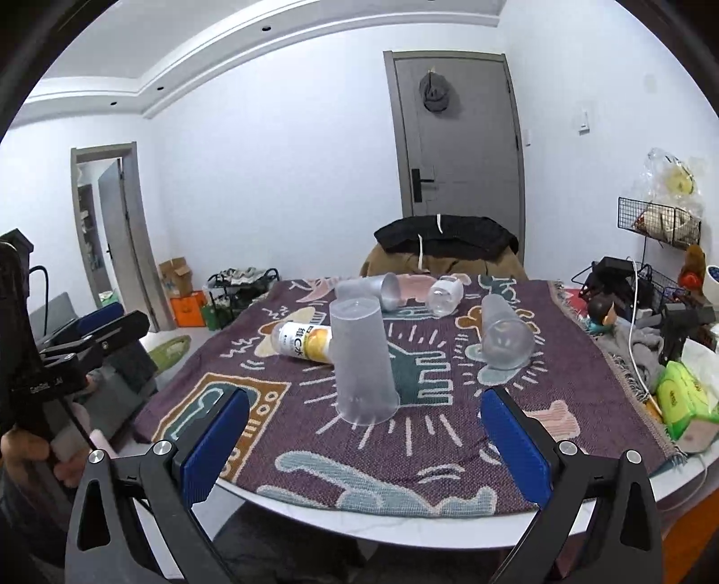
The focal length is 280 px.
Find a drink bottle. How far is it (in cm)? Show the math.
Position in the image: (303, 342)
Edge pixels: (299, 358), (304, 323)
Apparent span = sqrt((304 - 299)^2 + (358 - 323)^2) = 35 px
Real span ≈ 6.0 cm
Distance = focal length * real span / apparent span = 280 * 6.0 / 35 = 48.0 cm
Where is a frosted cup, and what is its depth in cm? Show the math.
Position in the image: (362, 361)
Edge pixels: (333, 364), (389, 357)
Apparent span = sqrt((389 - 333)^2 + (364 - 357)^2) = 56 px
Real span ≈ 6.6 cm
Distance = focal length * real span / apparent span = 280 * 6.6 / 56 = 33.0 cm
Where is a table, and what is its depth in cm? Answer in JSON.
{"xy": [404, 532], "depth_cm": 19.6}
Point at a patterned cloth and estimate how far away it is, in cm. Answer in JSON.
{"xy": [450, 449], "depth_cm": 27.6}
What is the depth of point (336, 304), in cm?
31.7
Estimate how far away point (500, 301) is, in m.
0.48
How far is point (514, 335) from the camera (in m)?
0.37
